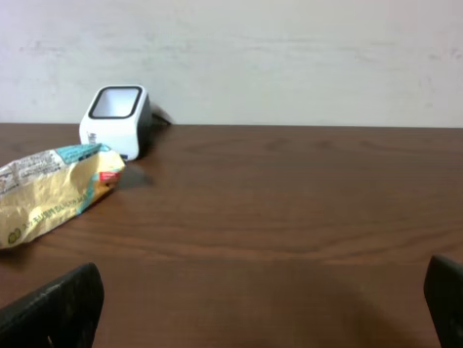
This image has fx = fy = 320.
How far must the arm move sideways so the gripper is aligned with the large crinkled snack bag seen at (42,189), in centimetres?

left 23.9 centimetres

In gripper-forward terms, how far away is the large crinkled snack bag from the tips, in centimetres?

23.4 centimetres

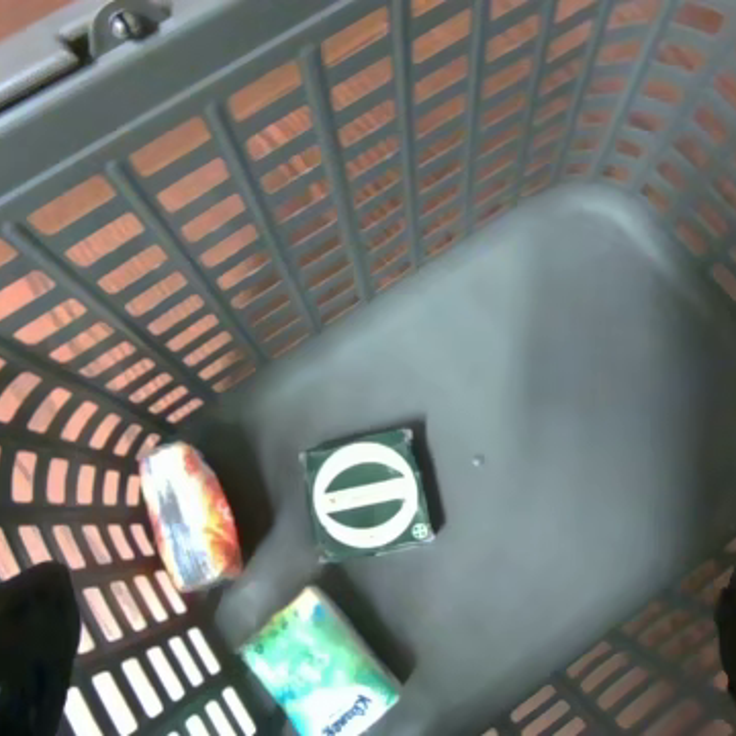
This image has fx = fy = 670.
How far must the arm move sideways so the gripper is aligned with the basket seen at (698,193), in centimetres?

right 17.7 centimetres

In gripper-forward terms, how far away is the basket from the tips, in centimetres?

31.8 centimetres

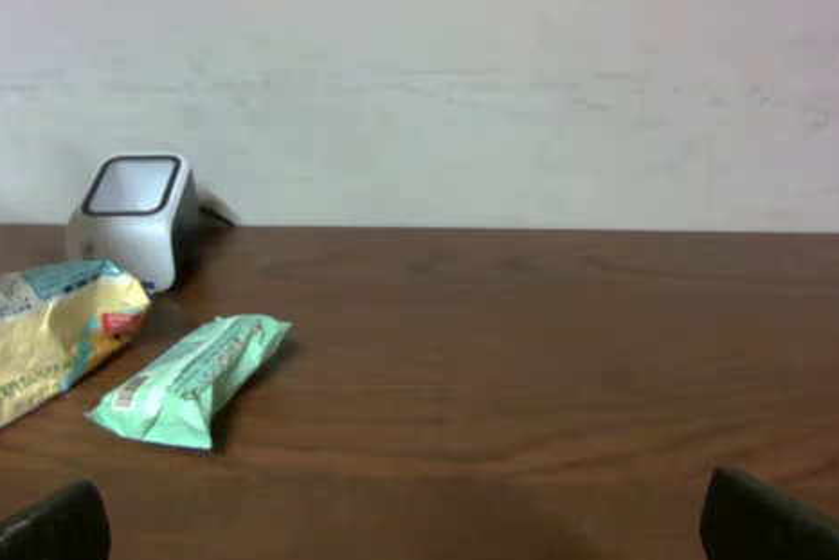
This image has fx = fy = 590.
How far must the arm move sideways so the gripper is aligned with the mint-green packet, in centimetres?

left 13.5 centimetres

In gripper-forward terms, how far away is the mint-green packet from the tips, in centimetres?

20.4 centimetres

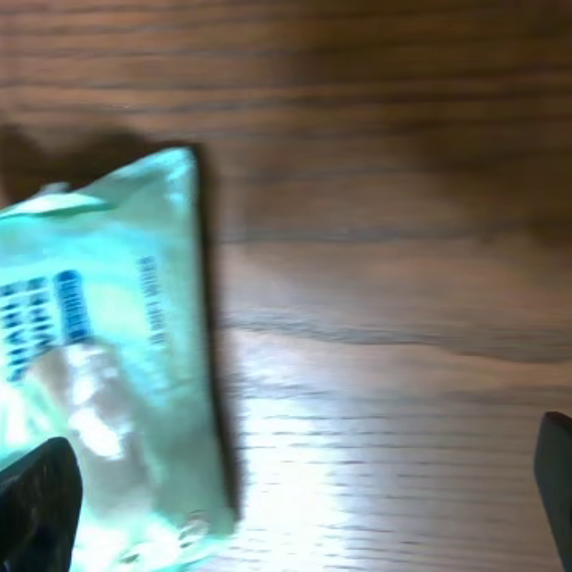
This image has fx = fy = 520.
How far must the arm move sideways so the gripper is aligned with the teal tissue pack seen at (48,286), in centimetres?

left 5.6 centimetres

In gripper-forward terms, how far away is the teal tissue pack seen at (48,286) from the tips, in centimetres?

3.4 centimetres

